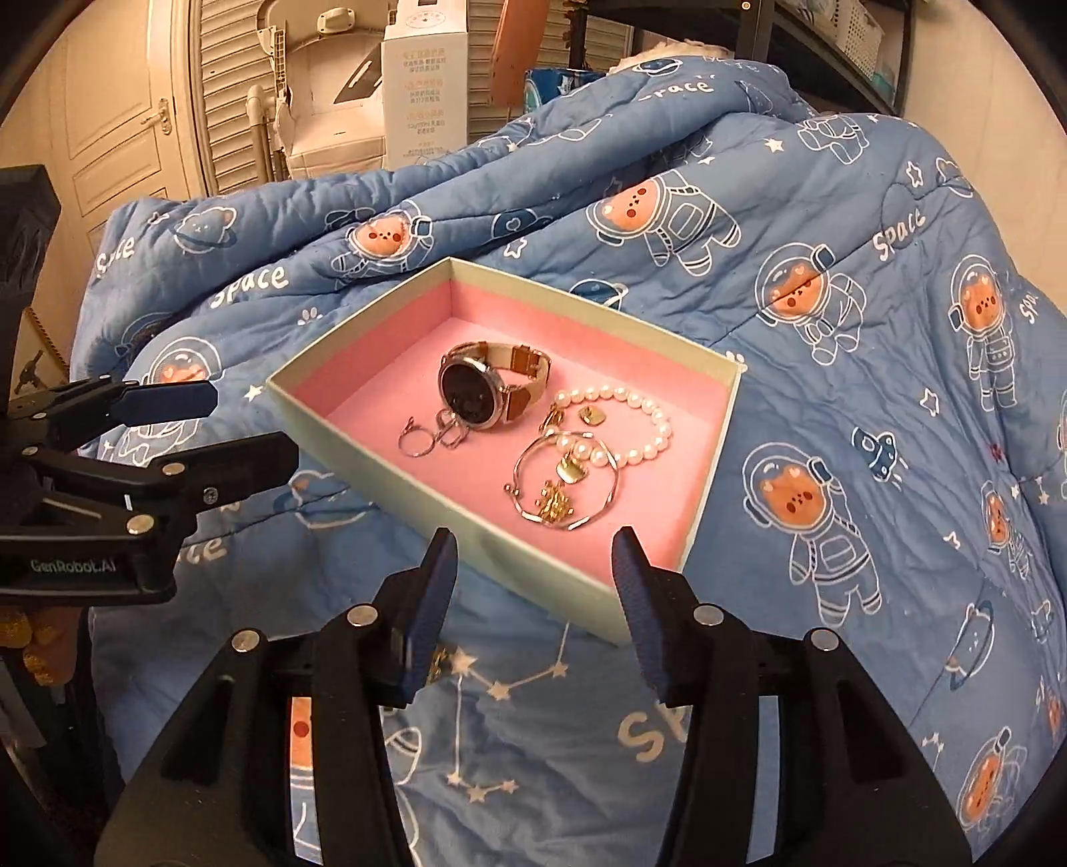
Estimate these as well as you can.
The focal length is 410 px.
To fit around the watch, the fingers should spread 5.7 centimetres.
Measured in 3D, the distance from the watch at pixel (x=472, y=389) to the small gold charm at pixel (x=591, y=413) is 7.0 centimetres.
